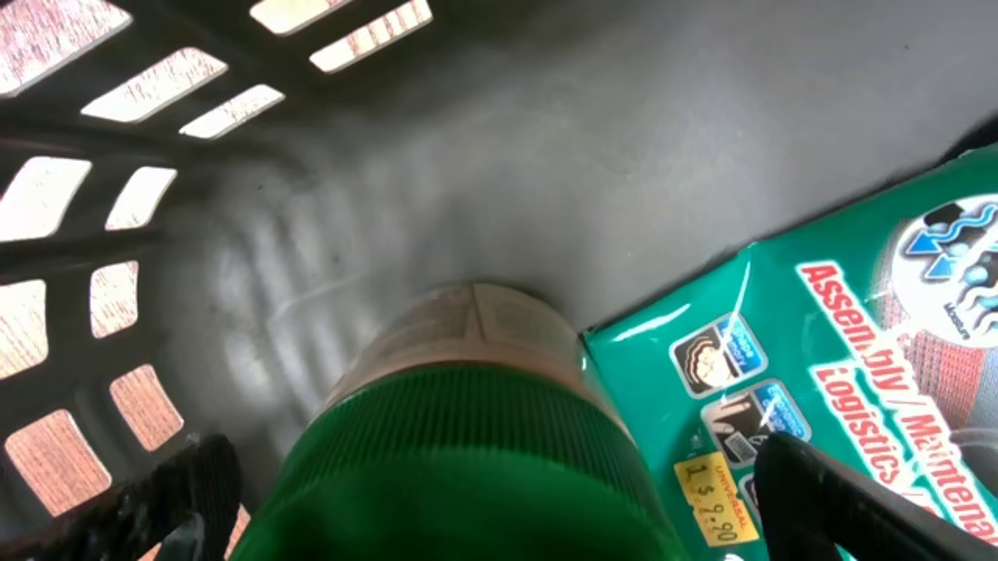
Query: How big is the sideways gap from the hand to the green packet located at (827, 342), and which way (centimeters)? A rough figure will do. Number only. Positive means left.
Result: -7
